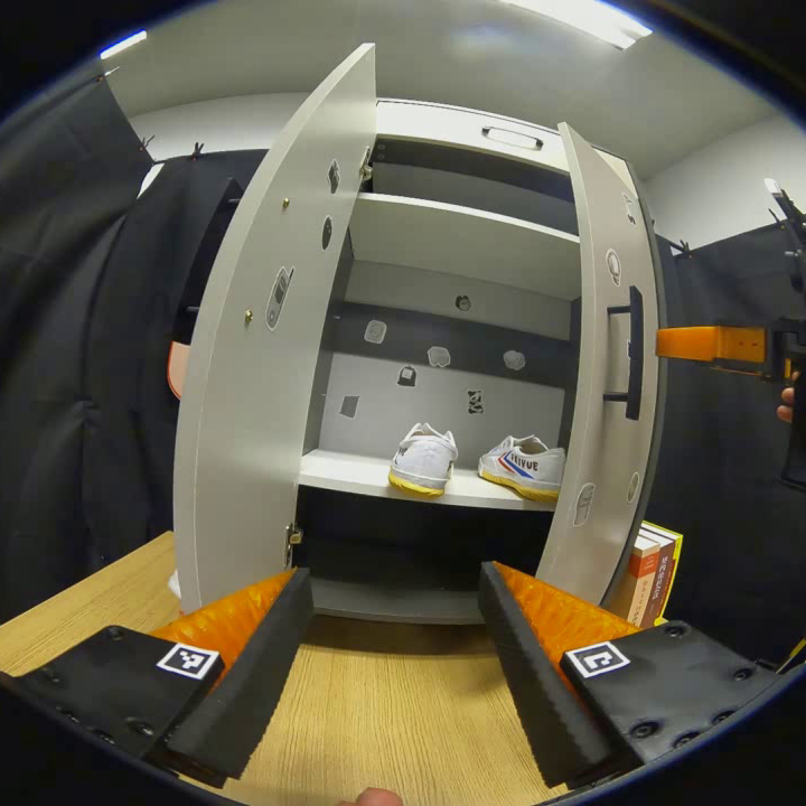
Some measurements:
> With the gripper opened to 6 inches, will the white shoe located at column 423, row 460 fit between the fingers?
yes
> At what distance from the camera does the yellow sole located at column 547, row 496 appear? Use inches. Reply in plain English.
Seen from the camera, the yellow sole located at column 547, row 496 lies at a depth of 17.2 inches.
